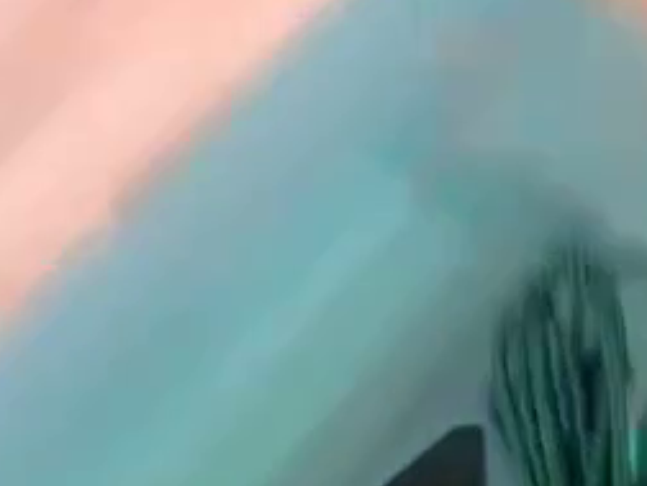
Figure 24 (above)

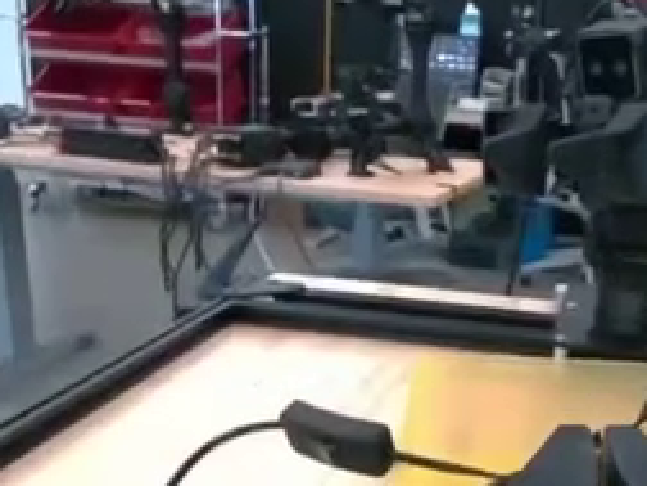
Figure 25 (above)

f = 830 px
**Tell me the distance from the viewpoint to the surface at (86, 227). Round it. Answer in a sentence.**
The distance from the camera to the surface at (86, 227) is 495 cm.

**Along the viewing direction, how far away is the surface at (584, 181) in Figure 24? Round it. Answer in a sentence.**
The surface at (584, 181) in Figure 24 lies at roughly 21 cm from the camera.

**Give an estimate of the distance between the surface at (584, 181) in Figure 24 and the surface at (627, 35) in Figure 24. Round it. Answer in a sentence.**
The actual distance between the surface at (584, 181) in Figure 24 and the surface at (627, 35) in Figure 24 is close to 5 cm.

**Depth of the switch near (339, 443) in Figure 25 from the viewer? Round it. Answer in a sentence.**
The switch near (339, 443) in Figure 25 lies at roughly 40 cm from the camera.

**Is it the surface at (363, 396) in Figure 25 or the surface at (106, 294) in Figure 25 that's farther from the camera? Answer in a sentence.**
Comparing how far the surface at (363, 396) in Figure 25 and the surface at (106, 294) in Figure 25 are from the camera, the farther is the surface at (106, 294) in Figure 25.

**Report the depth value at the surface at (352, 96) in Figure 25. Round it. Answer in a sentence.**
The distance between the lens and the surface at (352, 96) in Figure 25 is 227 cm.

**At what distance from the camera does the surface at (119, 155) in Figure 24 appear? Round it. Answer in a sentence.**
The estimated depth of the surface at (119, 155) in Figure 24 from the camera is 24 cm.

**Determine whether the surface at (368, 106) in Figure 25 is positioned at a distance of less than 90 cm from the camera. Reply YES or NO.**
NO

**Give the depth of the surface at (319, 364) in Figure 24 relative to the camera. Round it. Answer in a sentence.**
The scene depth at the surface at (319, 364) in Figure 24 is 21 cm.

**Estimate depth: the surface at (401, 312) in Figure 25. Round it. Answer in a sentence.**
The camera is separated from the surface at (401, 312) in Figure 25 by 81 cm.

